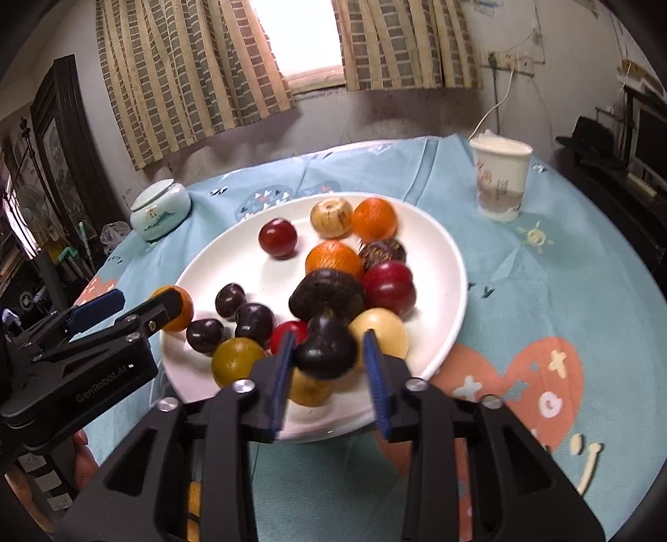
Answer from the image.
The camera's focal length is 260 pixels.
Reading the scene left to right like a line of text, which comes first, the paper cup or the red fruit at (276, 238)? the red fruit
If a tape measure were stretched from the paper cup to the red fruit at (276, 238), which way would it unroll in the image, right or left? left
